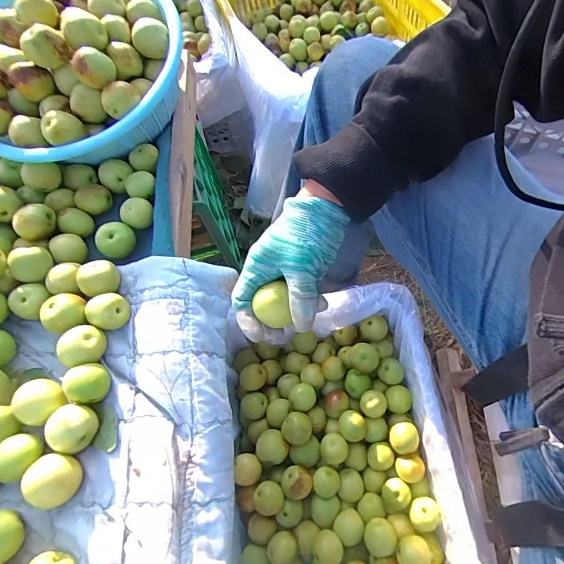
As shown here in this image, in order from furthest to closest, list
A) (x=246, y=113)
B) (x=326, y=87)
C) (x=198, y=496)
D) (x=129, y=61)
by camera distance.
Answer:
(x=246, y=113) > (x=129, y=61) > (x=326, y=87) > (x=198, y=496)

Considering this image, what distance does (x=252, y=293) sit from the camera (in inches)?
13.59

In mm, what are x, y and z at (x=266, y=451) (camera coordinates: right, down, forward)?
(-15, 213, 507)

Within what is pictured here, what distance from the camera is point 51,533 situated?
350 millimetres

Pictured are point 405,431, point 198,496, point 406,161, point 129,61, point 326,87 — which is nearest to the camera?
point 406,161

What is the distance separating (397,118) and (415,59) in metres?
0.049

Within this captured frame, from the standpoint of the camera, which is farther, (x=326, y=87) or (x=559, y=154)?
(x=559, y=154)

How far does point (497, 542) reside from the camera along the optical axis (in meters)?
0.541

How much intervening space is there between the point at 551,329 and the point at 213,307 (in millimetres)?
328

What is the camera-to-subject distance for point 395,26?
807mm

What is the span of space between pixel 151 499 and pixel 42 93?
0.427 m

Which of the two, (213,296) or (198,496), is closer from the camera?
(198,496)

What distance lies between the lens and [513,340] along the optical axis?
33.8cm

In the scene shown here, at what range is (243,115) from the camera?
33.41 inches

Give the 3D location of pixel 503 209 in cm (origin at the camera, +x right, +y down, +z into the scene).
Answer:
(20.9, -6.8, 33.9)

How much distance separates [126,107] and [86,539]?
15.78 inches

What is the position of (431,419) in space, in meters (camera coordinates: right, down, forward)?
(0.181, 0.164, 0.456)

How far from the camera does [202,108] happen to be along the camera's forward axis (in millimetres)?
807

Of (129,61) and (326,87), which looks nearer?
(326,87)

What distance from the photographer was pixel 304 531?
0.491 meters

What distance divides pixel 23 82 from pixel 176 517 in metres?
0.457

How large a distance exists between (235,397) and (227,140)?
62.3cm

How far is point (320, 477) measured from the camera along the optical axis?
0.497 meters
